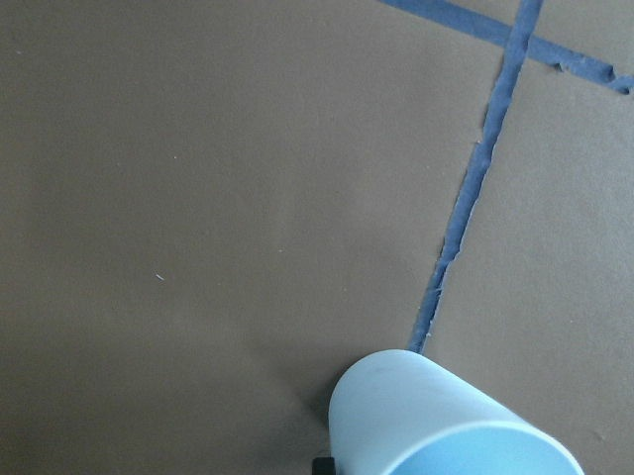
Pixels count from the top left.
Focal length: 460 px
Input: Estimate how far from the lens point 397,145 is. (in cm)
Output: 20.3 cm
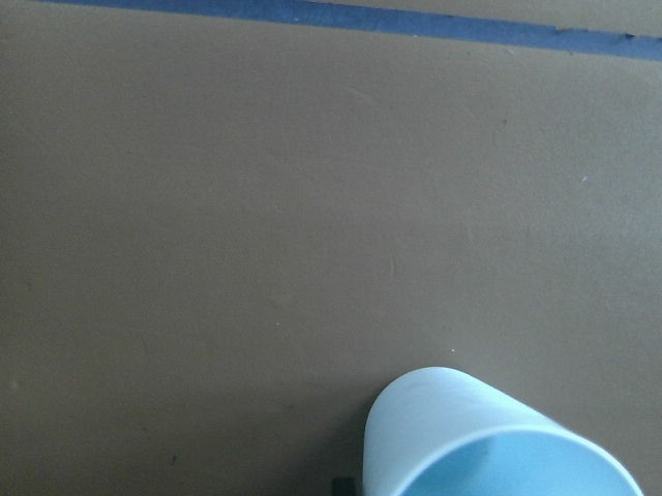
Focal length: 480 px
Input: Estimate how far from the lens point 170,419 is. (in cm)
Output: 19.9 cm
